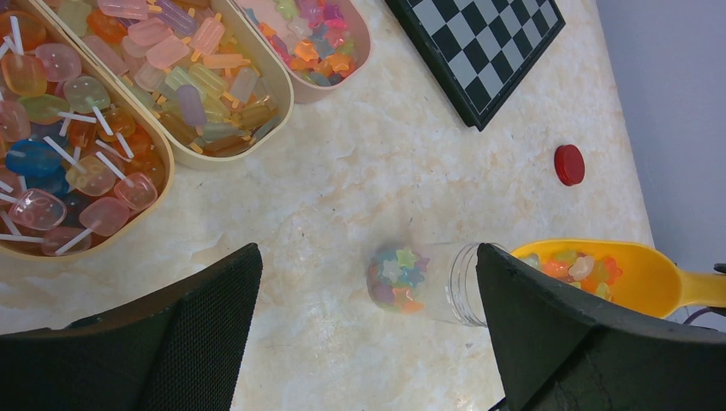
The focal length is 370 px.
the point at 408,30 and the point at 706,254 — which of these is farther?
the point at 706,254

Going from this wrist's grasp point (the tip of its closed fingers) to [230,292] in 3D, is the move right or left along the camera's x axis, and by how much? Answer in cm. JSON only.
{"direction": "left", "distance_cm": 4.3}

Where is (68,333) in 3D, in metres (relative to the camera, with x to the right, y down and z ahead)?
(-0.050, 0.021, 0.061)

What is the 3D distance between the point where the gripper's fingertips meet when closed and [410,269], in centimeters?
16.0

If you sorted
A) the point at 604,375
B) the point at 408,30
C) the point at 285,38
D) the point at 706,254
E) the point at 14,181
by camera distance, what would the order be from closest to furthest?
the point at 604,375, the point at 14,181, the point at 285,38, the point at 408,30, the point at 706,254

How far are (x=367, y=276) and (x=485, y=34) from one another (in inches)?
13.49

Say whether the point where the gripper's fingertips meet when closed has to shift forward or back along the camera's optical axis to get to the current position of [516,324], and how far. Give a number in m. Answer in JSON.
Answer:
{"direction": "back", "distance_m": 0.040}

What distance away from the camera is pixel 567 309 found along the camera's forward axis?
0.083 m

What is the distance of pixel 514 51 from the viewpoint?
0.500 metres

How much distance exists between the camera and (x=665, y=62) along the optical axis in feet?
2.250

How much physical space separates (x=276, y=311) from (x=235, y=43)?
21.2 centimetres

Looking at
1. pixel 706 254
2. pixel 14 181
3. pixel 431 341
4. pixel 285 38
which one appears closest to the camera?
pixel 14 181

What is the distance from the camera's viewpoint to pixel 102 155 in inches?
8.70

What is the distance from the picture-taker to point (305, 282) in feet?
1.036

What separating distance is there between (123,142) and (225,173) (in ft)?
0.253

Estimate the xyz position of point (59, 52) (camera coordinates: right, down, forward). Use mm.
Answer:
(-178, -88, 210)

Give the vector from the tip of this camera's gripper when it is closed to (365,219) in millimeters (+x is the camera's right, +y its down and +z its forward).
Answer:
(-3, -6, 208)

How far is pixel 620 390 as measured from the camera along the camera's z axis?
0.212 feet

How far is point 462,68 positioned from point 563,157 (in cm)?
23.5

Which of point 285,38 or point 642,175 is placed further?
point 642,175

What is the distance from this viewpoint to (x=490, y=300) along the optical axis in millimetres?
132

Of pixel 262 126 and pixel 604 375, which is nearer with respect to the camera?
pixel 604 375

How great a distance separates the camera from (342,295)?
0.334 metres

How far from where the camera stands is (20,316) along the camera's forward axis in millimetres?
216

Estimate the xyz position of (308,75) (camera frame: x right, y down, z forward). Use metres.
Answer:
(-0.051, -0.111, 0.314)

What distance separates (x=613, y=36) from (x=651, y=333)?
2.894 ft

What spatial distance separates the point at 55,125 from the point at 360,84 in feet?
0.823
